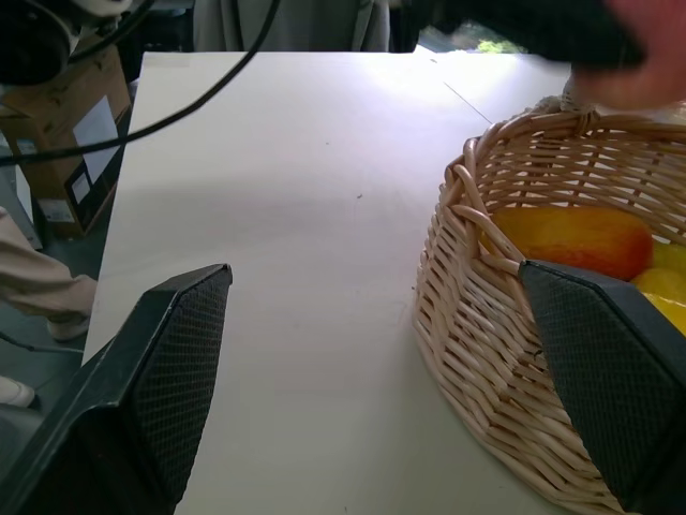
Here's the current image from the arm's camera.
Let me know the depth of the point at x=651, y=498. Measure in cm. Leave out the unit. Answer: 6.3
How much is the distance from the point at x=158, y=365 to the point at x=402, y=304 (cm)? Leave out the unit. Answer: 21.3
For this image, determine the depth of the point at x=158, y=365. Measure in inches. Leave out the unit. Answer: 2.5
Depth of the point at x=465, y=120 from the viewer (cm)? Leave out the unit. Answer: 49.3
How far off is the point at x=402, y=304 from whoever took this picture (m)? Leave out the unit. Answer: 0.265
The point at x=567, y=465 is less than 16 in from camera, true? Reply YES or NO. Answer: YES
